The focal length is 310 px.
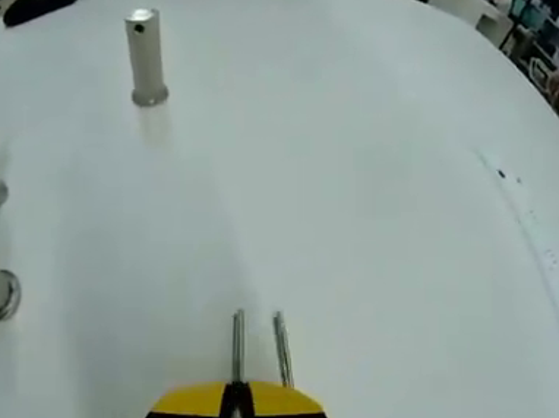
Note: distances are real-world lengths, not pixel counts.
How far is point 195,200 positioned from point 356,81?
19.0 cm

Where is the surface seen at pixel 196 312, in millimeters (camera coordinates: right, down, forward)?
(-36, 45, 128)

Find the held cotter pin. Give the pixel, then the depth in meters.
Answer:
(239, 344), 0.124 meters

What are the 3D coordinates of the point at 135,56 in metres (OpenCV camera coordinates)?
(-0.082, -0.096, 0.158)

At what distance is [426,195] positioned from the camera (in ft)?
0.66

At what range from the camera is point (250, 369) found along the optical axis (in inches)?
4.73

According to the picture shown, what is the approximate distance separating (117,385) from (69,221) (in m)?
0.09

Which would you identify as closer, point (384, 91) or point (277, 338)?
point (277, 338)

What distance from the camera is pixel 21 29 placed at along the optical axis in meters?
0.24

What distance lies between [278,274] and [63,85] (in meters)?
0.22

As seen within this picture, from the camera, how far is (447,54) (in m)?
0.40

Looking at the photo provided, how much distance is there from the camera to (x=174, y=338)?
0.12 metres

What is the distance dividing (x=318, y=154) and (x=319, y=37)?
182mm

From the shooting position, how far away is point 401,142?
0.740 feet

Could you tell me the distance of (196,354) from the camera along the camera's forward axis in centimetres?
11.8

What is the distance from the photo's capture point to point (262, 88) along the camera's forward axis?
0.22 metres

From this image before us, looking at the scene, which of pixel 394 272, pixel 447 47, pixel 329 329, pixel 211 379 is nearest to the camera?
pixel 211 379

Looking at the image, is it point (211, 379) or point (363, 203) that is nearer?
point (211, 379)
